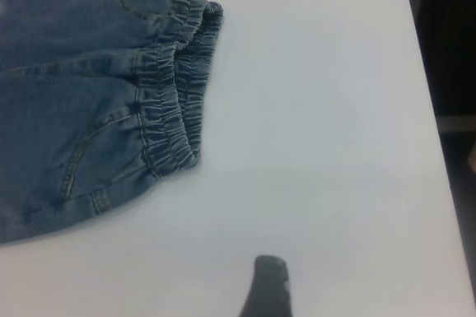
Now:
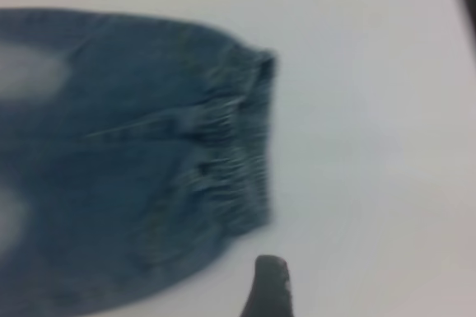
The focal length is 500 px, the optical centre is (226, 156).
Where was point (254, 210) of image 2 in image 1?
[181, 151]
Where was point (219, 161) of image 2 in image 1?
[151, 102]
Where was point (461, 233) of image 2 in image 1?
[385, 185]
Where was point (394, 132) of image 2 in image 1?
[330, 90]
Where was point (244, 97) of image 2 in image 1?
[184, 44]
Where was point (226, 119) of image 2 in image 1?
[163, 64]
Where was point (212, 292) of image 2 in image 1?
[128, 229]
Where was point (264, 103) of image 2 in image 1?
[205, 53]
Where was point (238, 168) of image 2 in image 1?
[170, 110]
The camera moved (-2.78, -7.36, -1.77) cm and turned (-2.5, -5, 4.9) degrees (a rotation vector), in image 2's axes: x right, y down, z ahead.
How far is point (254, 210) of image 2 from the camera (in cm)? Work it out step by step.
Same point in image 1: (181, 151)
Lens distortion: small
Without the rotation = (181, 151) rotated by (2.5, 5, -4.9) degrees = (223, 131)
Parallax in y = 131 − 210 = -79 px
Pixels from centre = 131 − 156 = -25 px
Depth = (focal length × move down − pixels from centre × move ahead) / parallax = (500 × (-7.36) − (-25) × (-1.77)) / (-79) = (-3680 − 44.25) / (-79) = -3724.25 / (-79) = 47.1 cm
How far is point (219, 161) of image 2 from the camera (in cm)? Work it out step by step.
Same point in image 1: (151, 102)
Lens distortion: small
Without the rotation = (151, 102) rotated by (2.5, 5, -4.9) degrees = (190, 85)
Parallax in y = 85 − 161 = -76 px
Pixels from centre = 85 − 156 = -71 px
Depth = (focal length × move down − pixels from centre × move ahead) / parallax = (500 × (-7.36) − (-71) × (-1.77)) / (-76) = (-3680 − 125.67) / (-76) = -3805.67 / (-76) = 50.1 cm
